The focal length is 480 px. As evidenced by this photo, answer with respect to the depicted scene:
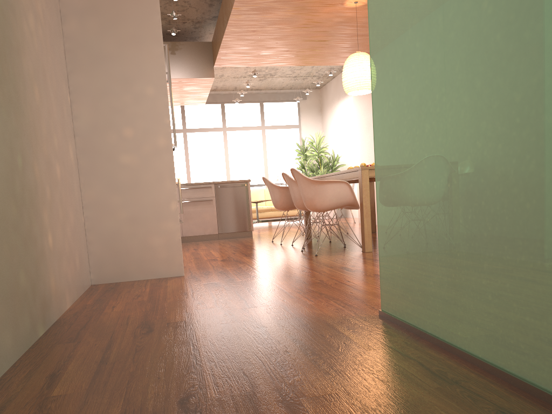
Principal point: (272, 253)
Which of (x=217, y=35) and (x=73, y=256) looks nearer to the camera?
(x=73, y=256)

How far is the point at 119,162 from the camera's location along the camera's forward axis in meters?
3.69

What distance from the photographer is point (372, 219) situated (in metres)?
6.67

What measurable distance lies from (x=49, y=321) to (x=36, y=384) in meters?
0.88

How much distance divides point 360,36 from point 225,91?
6.03m

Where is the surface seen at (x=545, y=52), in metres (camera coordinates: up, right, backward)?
(0.48, 0.65, -1.14)

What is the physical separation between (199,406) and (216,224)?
6.13 m

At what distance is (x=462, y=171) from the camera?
1501 millimetres

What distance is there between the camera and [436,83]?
1597 mm

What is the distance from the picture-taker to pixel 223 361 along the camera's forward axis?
171cm

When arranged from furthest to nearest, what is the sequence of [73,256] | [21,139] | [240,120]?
1. [240,120]
2. [73,256]
3. [21,139]

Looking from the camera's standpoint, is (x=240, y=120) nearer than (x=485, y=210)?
No

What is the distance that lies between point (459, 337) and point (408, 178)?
2.06 ft

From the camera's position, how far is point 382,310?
2187 mm

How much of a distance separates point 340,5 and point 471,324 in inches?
205

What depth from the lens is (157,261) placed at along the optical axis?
3.82 m

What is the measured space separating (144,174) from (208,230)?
3.64 meters

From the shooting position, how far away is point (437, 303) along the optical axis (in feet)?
5.63

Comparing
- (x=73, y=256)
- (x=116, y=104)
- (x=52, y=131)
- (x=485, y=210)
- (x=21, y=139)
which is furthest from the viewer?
(x=116, y=104)

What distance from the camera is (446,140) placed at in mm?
1572

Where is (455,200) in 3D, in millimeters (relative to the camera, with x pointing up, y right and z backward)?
(173, 596, -1552)

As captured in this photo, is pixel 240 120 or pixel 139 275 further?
pixel 240 120

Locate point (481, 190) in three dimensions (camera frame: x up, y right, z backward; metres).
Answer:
(0.19, 0.62, -1.42)
